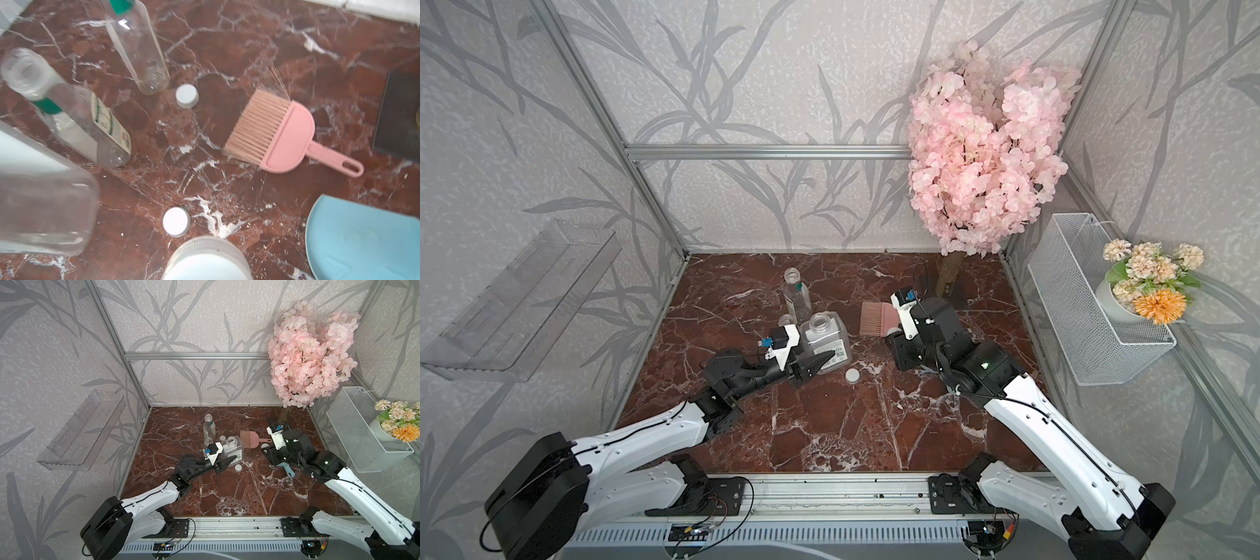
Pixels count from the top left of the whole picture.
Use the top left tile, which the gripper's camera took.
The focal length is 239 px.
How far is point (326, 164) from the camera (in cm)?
36.0
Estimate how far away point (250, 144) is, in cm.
38.1
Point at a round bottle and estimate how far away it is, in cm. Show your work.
Pixel: (129, 29)
Edges: (105, 23), (146, 8)
Apparent size = sqrt((146 - 105)**2 + (23 - 8)**2) = 44 px
True size ~ 5.9 cm
Distance from the camera = focal length * true size / apparent size = 239 * 5.9 / 44 = 32.0 cm
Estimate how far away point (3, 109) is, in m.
0.488
